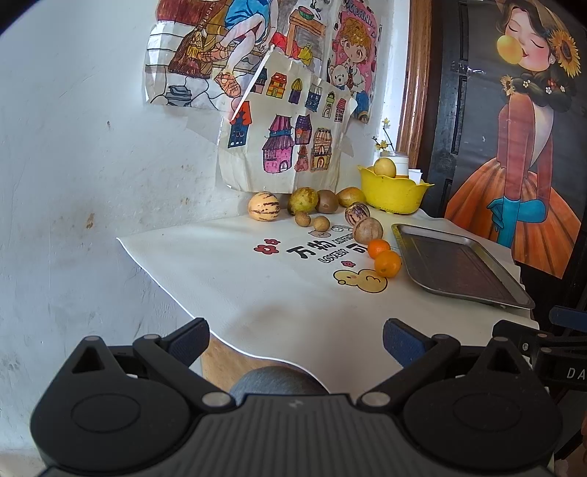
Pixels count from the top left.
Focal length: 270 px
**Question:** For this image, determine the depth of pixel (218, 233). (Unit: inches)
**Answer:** Its depth is about 14.6in.

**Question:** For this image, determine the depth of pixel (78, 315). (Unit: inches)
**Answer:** Its depth is about 11.1in.

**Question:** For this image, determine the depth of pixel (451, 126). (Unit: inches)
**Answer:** Its depth is about 32.2in.

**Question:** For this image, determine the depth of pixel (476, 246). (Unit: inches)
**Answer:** Its depth is about 18.9in.

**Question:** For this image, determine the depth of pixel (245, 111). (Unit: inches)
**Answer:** Its depth is about 15.5in.

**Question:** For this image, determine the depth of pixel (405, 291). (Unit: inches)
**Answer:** Its depth is about 11.6in.

